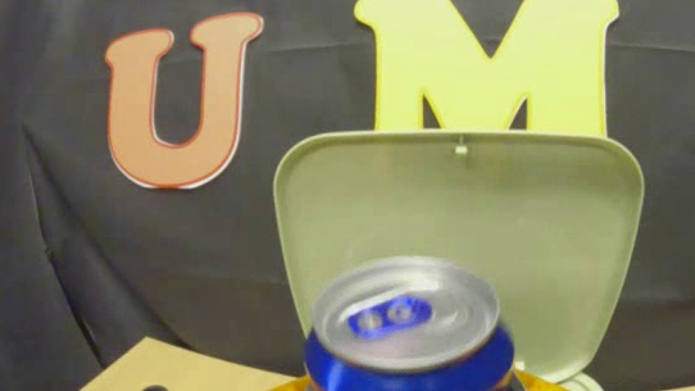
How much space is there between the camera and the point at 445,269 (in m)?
0.122

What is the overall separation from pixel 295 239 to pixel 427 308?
0.403ft

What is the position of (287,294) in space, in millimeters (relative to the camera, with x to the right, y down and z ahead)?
(-98, 175, 625)

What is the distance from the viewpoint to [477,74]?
18.64 inches

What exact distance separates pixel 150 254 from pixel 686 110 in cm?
87.9

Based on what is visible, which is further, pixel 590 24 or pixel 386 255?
pixel 590 24

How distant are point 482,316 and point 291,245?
0.138m

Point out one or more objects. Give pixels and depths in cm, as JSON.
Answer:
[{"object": "blue pop can", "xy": [409, 378], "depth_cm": 9.2}, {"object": "lid", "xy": [458, 218], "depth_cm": 19.6}]

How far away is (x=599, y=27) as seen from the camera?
396mm

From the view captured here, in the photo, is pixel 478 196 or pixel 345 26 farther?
pixel 345 26

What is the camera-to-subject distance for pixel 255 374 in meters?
0.651

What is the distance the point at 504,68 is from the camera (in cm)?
46.0

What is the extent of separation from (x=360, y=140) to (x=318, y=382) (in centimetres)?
12.1

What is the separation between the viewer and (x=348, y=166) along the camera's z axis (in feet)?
0.634

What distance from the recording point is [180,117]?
0.610 metres

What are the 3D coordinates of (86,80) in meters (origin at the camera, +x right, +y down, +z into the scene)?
(-0.525, -0.250, 0.649)

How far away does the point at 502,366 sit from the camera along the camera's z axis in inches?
3.85

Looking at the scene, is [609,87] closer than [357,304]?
No
